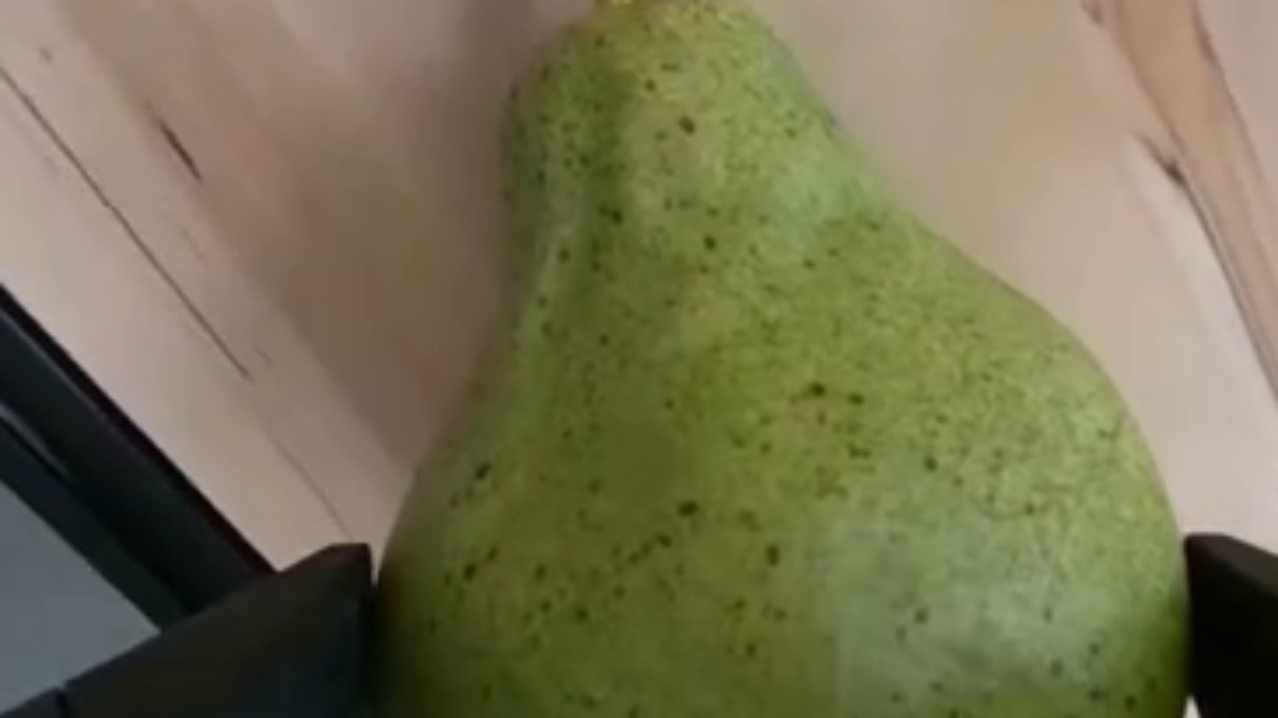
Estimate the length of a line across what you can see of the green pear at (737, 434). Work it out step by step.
True span ~ 6.2 cm
Edges: (472, 373), (1179, 536)
Apparent span = sqrt((1179 - 472)**2 + (536 - 373)**2) = 726 px
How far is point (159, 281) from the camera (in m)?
0.136
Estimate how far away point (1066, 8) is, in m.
0.118
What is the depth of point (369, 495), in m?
0.150
